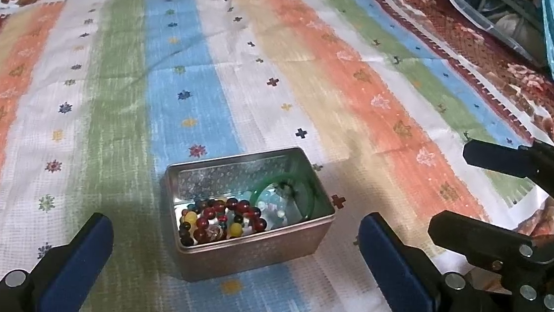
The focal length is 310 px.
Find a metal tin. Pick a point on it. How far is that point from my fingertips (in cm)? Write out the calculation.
Where the fingertips would meet: at (234, 212), depth: about 13.1 cm
Metal tin: at (228, 175), depth: about 31.4 cm
Ahead = object depth - fingertip depth = 31.4 - 13.1 = 18.3 cm
Right of the fingertips: about -0.7 cm
Down from the fingertips: about 1.0 cm
Total distance = sqrt(ahead^2 + right^2 + down^2) = sqrt(18.3^2 + (-0.7)^2 + 1.0^2) = 18.3 cm
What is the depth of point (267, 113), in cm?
44.2
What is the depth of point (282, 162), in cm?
32.2
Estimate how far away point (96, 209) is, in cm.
30.1
